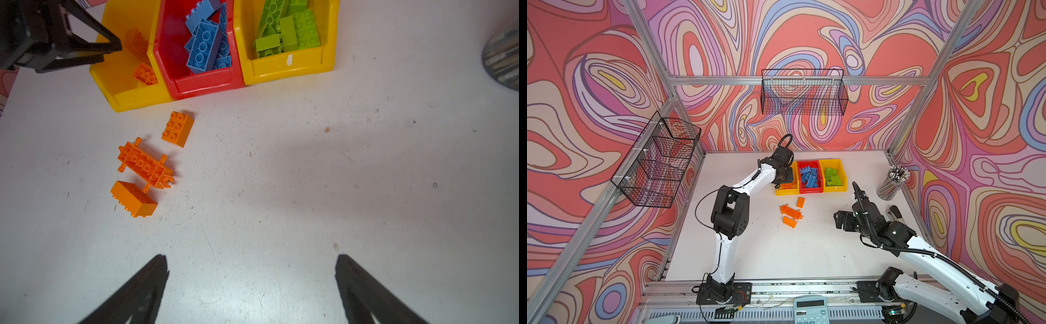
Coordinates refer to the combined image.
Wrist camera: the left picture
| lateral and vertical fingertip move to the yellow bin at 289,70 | 5.8cm to the right, then 8.0cm up |
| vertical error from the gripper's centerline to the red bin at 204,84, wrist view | 6.3cm up |
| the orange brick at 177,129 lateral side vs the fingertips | left |
